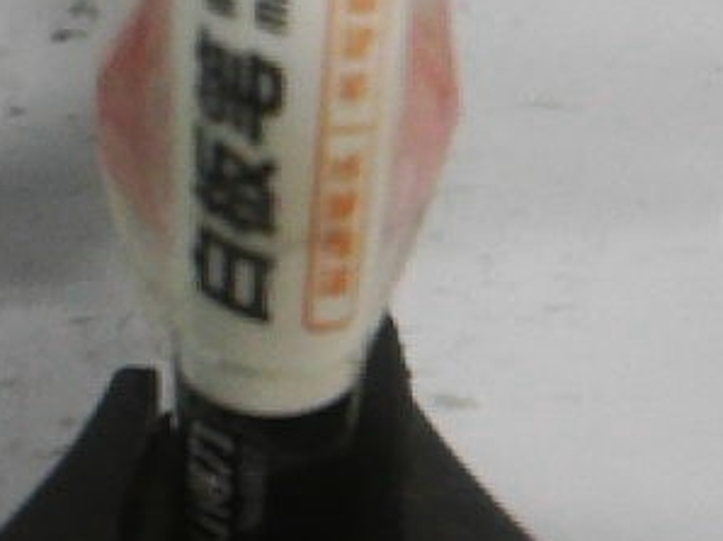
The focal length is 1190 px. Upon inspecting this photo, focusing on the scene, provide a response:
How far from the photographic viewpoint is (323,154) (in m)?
0.082

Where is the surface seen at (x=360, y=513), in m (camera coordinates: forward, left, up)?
(0.106, 0.000, -0.021)

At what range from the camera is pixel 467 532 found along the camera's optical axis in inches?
3.61

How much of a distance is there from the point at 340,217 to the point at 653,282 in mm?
94

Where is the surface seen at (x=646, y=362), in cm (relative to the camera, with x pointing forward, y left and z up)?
(18.0, -4.1, -1.3)

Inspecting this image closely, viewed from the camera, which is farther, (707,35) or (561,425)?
(561,425)

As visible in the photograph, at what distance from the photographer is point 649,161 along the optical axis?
0.156 m

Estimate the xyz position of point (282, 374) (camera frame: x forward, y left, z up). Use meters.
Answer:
(0.093, 0.006, -0.008)

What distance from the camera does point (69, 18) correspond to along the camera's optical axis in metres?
0.142

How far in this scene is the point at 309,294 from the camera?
89 mm

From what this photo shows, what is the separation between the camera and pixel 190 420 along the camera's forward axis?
10.0cm

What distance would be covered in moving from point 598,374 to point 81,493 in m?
0.105

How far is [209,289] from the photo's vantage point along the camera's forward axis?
9.0cm

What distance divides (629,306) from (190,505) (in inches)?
3.45

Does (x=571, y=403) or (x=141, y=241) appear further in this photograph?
(x=571, y=403)

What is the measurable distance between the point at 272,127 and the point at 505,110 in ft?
0.243

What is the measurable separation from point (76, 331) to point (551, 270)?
7.0 centimetres

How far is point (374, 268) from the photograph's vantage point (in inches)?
3.60

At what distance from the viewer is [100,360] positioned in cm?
18.2

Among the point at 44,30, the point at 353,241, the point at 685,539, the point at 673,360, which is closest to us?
the point at 353,241

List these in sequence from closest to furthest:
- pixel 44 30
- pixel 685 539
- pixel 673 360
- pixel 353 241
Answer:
pixel 353 241 → pixel 44 30 → pixel 673 360 → pixel 685 539

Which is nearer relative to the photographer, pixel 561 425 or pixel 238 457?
pixel 238 457

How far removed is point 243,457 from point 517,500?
0.364 feet
